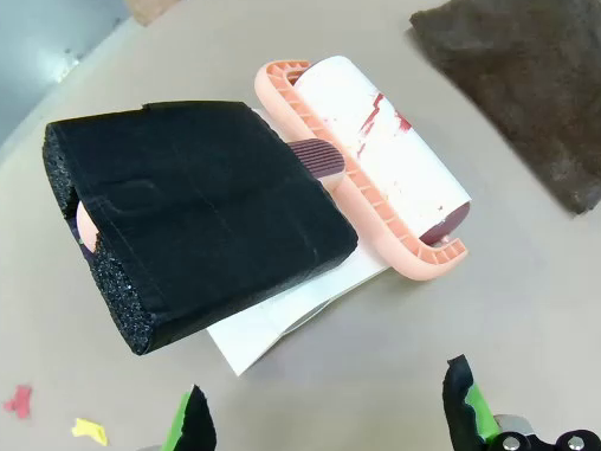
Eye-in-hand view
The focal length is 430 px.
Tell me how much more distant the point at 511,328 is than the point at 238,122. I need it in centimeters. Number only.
6.7
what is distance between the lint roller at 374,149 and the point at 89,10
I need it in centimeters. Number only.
132.7
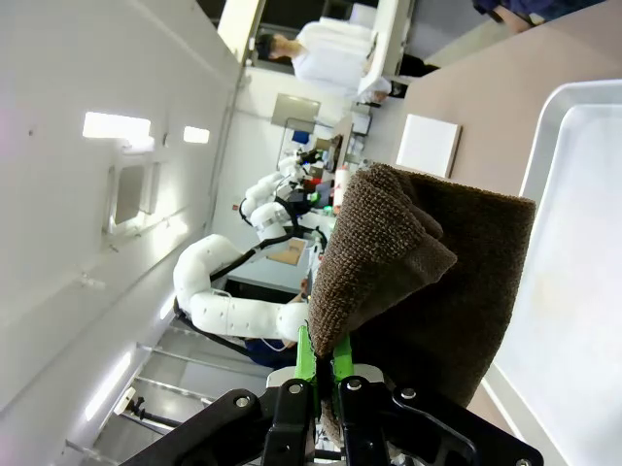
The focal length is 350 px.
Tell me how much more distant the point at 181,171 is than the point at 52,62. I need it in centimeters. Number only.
277.3
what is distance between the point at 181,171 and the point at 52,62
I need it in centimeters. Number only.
278.1
